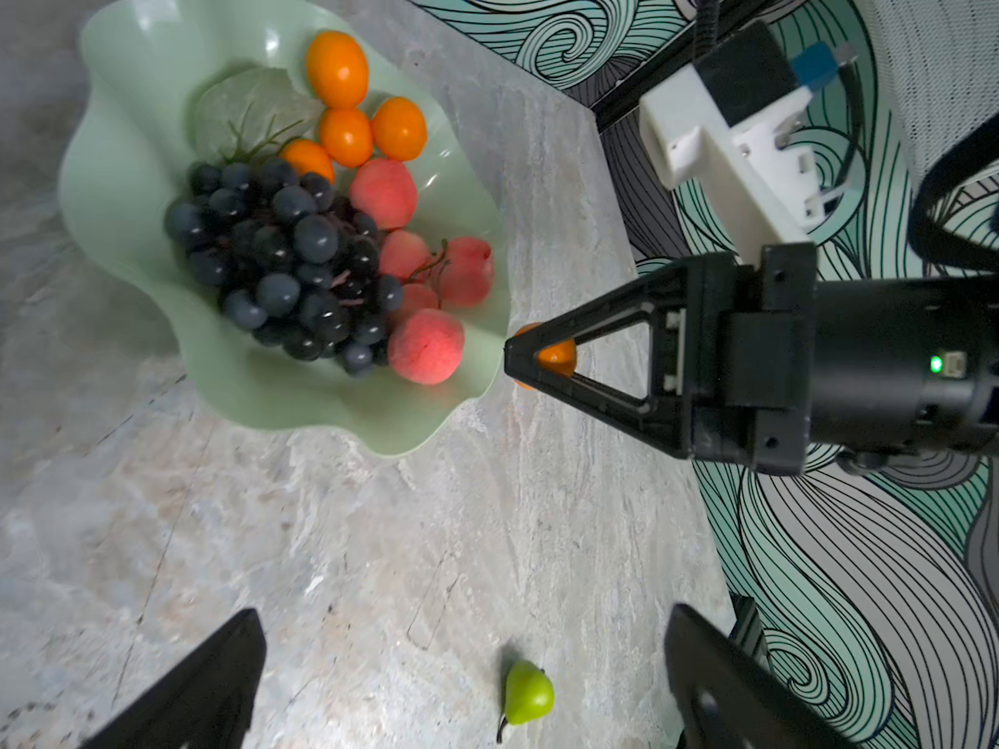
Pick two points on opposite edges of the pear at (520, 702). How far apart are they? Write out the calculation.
Actual size ~ 3.1 cm
Opposite edges: (504, 700), (552, 708)
Apparent size = sqrt((552 - 504)**2 + (708 - 700)**2) = 49 px
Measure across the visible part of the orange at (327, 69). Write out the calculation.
Actual size ~ 3.2 cm
Opposite edges: (306, 69), (368, 69)
Apparent size = 368 - 306 = 62 px
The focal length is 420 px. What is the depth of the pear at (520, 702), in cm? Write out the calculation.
Distance = focal length * actual size / apparent size = 420 * 3.1 / 49 = 26.6 cm
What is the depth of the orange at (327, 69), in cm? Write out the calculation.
Distance = focal length * actual size / apparent size = 420 * 3.2 / 62 = 21.7 cm
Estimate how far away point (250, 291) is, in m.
0.191
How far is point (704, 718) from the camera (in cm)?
8.1
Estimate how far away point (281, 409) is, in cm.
18.2
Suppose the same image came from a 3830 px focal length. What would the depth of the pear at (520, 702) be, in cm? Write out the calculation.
Distance = focal length * actual size / apparent size = 3830 * 3.1 / 49 = 242.3 cm
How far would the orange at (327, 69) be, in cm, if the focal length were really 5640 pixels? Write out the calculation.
Distance = focal length * actual size / apparent size = 5640 * 3.2 / 62 = 291.1 cm
